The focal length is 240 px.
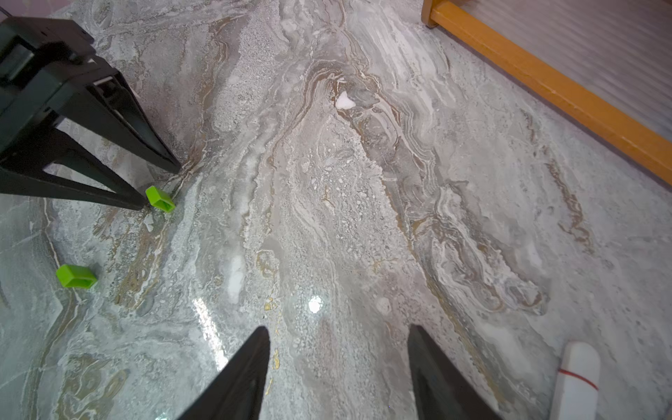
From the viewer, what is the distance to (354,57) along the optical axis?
0.252m

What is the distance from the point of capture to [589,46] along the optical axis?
0.753 feet

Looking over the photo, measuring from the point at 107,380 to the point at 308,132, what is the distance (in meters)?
0.232

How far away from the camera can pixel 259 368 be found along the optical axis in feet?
0.280

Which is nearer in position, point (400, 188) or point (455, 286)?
point (455, 286)

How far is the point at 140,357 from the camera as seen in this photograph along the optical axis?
0.556 feet

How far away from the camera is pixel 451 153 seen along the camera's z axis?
0.205 m

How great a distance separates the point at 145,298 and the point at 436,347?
0.693ft

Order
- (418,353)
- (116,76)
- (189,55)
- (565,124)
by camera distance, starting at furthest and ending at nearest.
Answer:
(189,55), (565,124), (116,76), (418,353)

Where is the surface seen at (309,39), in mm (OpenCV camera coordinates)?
(-30, -177, 267)

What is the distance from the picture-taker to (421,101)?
0.226 metres

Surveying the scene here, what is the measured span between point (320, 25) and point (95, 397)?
14.52 inches

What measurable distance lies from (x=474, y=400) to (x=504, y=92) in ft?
0.821

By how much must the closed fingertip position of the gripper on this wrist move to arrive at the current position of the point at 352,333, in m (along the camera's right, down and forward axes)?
(0.011, 0.032, 0.069)

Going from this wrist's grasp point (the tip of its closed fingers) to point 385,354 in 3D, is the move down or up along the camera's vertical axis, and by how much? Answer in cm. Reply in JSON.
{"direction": "down", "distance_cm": 4.3}

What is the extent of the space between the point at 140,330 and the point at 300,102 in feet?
0.733

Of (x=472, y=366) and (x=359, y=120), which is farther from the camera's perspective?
(x=359, y=120)

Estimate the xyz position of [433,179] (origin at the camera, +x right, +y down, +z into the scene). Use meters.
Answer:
(0.082, -0.021, 0.199)

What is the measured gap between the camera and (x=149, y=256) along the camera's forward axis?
0.195 m

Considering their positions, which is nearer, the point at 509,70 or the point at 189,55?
the point at 509,70

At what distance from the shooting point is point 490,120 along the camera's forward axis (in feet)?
0.699

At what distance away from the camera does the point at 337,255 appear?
0.183m

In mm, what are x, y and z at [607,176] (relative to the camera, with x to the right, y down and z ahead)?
(216, -22, 188)

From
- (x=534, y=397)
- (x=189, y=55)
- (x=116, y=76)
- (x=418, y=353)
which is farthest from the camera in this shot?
(x=189, y=55)

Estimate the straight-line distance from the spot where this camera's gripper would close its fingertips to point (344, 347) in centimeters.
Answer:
7.8

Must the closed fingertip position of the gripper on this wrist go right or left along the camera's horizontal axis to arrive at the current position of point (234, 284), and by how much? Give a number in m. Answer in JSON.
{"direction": "left", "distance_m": 0.079}

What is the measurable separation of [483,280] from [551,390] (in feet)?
0.220
